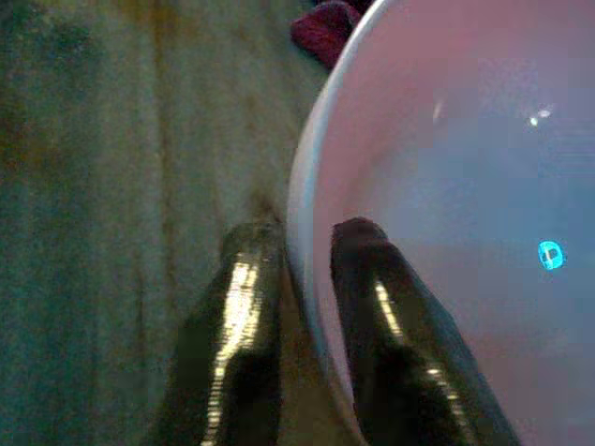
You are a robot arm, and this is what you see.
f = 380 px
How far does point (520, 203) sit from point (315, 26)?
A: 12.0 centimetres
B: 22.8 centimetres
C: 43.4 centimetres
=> A
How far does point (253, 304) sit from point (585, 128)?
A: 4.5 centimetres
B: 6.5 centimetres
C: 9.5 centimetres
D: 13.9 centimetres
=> D
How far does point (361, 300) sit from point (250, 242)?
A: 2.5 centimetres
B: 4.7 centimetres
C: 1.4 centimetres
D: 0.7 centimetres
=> A
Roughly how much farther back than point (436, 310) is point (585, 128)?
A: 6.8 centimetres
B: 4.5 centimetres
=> A
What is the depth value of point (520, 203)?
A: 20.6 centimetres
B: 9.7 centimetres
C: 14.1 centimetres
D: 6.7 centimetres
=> C
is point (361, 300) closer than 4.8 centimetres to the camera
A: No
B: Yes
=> A
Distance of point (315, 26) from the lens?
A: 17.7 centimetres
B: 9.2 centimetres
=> A
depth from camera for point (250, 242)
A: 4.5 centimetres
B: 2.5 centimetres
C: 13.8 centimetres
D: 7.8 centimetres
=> D
